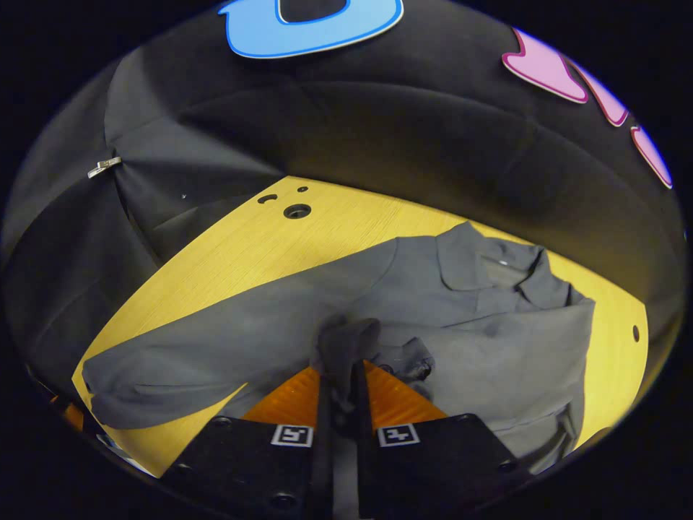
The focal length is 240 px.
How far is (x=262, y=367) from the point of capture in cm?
20.7

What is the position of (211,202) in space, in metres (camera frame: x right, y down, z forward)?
(-0.370, -0.184, 0.545)

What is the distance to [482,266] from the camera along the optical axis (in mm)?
298

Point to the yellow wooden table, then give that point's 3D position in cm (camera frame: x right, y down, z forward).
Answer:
[250, 245], at (-15.9, -2.7, 36.0)

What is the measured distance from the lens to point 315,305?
0.268 metres

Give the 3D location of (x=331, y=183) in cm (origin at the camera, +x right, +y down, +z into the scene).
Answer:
(-3.2, -19.8, 49.7)

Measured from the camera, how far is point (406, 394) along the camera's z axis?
3.56 inches

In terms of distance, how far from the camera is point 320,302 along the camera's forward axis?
10.70 inches

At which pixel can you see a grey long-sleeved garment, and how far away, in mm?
(488,340), 213 mm

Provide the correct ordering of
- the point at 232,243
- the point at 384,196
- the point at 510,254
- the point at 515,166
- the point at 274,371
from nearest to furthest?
1. the point at 274,371
2. the point at 515,166
3. the point at 510,254
4. the point at 232,243
5. the point at 384,196

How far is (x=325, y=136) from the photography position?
1.176ft

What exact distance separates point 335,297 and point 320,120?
32.2 cm

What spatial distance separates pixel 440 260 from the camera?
31.0cm

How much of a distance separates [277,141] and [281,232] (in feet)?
0.755

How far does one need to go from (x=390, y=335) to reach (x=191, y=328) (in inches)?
9.75

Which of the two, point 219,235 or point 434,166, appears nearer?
point 434,166

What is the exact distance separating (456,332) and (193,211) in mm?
694

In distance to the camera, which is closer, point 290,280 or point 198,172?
point 290,280

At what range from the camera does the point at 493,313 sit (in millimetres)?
247
